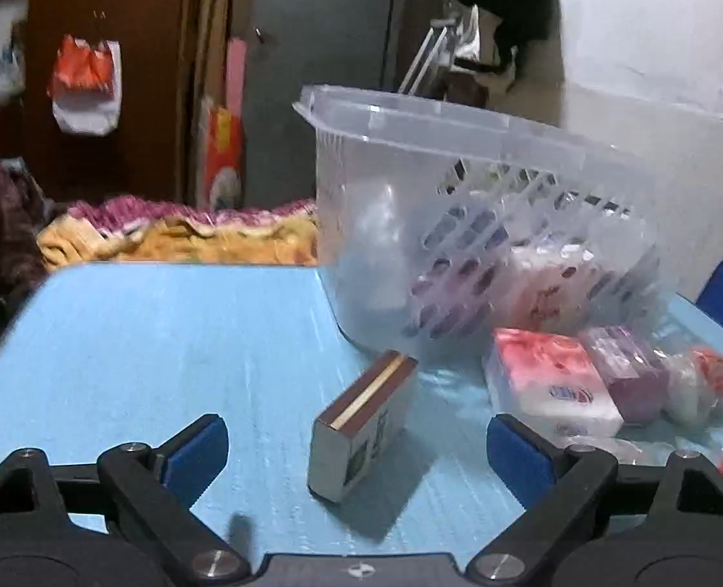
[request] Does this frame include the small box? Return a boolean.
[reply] true
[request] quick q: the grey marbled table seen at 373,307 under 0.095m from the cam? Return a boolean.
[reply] no grey marbled table in this image
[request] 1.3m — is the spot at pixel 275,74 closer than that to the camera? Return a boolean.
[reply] false
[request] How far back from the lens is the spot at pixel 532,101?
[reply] about 1.274m
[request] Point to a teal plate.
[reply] teal plate not visible
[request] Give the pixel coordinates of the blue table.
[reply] 163,358
